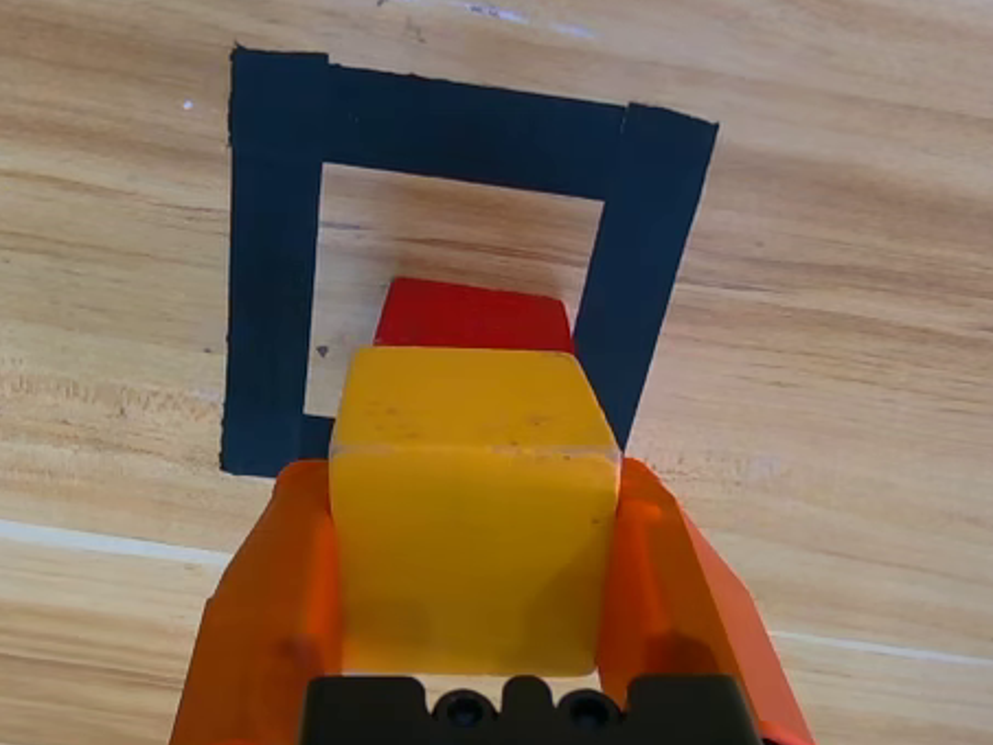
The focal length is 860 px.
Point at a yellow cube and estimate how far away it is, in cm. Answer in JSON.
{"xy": [476, 456], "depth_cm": 11.9}
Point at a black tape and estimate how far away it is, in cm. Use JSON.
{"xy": [305, 115], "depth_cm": 18.3}
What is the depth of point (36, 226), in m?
0.20
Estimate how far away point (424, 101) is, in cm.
18.1
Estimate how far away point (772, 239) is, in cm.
19.1
